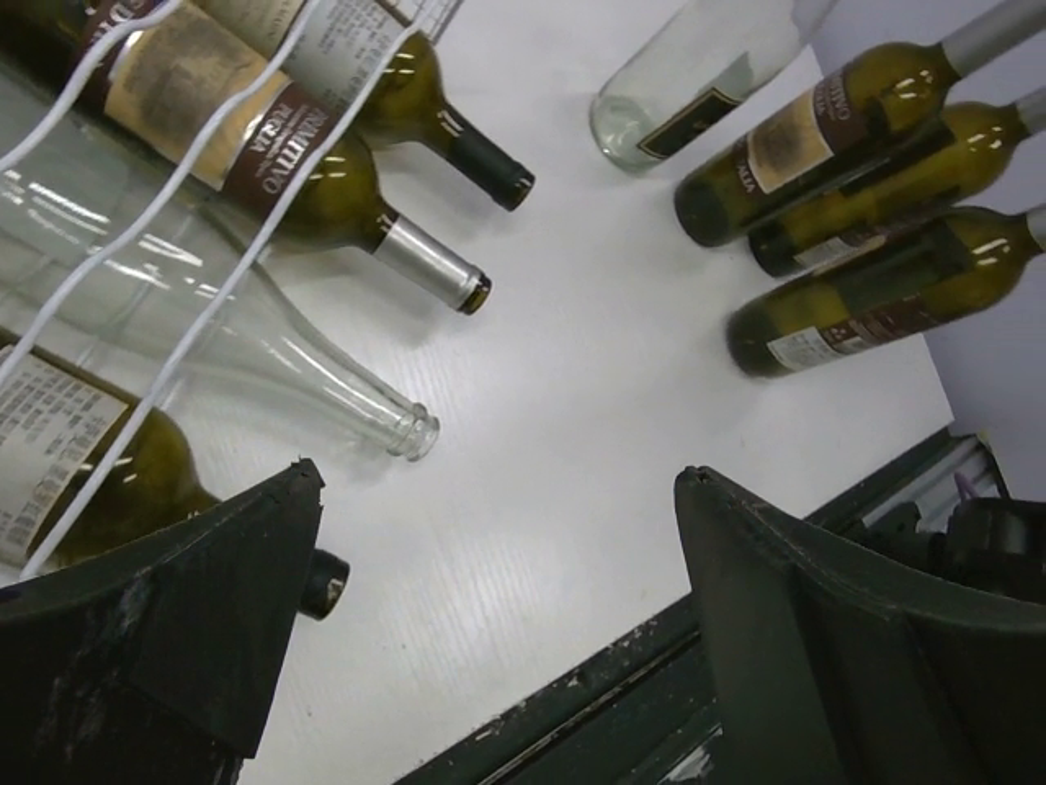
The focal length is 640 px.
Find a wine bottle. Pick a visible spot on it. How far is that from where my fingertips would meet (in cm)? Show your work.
Where the fingertips would meet: at (499, 481), depth ≈ 14.9 cm
Wine bottle: at (953, 265), depth ≈ 41.5 cm
Ahead = object depth - fingertip depth = 41.5 - 14.9 = 26.6 cm
Right of the fingertips ≈ 28.6 cm
Down from the fingertips ≈ -10.7 cm
Total distance = sqrt(ahead^2 + right^2 + down^2) = sqrt(26.6^2 + 28.6^2 + (-10.7)^2) = 40.5 cm
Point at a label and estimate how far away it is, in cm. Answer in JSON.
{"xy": [56, 416], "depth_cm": 23.2}
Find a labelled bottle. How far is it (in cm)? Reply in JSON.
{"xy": [960, 154], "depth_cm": 47.3}
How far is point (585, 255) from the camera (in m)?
0.505
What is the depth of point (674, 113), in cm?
48.3
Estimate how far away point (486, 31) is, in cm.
50.5
